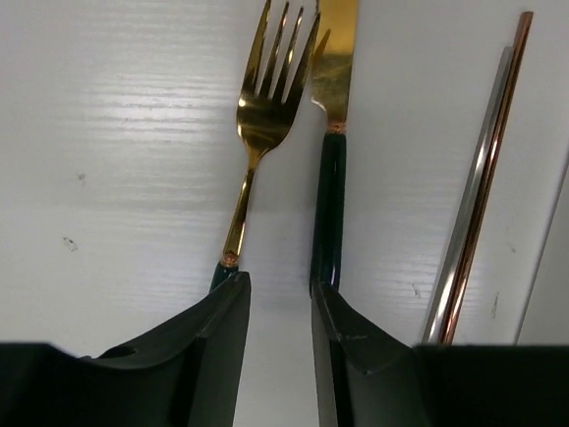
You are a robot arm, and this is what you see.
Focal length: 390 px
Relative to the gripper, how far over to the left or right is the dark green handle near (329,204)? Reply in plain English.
Probably 2.1 cm right.

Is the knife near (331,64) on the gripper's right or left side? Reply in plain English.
Right, as far as I can tell.

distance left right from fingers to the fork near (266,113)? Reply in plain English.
It's 0.6 cm left.

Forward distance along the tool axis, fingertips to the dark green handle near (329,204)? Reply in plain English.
Around 3.7 cm forward.

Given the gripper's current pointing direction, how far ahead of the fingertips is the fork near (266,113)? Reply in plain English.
Roughly 5.8 cm.

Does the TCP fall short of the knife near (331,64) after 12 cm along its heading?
no

